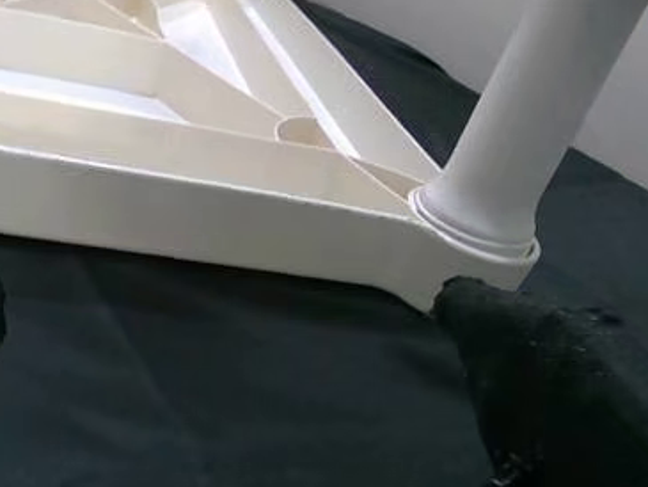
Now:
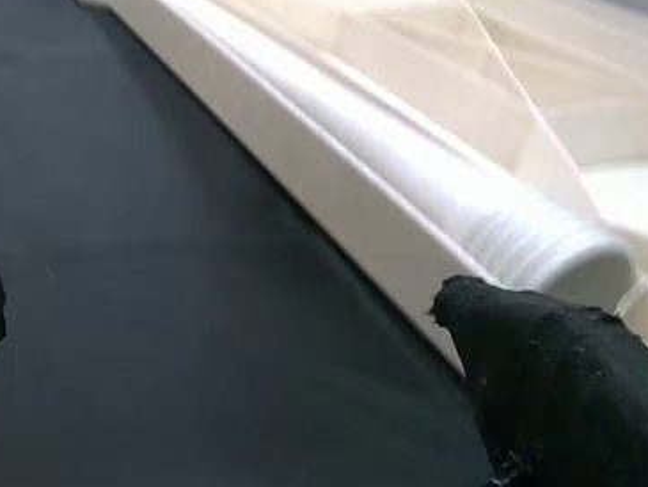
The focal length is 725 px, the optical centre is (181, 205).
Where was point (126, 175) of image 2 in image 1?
out of view
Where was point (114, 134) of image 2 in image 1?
out of view
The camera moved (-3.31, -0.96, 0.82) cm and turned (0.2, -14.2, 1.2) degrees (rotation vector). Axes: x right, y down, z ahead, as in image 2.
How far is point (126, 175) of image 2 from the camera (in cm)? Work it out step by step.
Same point in image 1: out of view, so can't triangulate
Depth by eye ≈ 32.0 cm
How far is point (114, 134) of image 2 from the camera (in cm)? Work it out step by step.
Same point in image 1: out of view, so can't triangulate
Depth by eye ≈ 35.4 cm
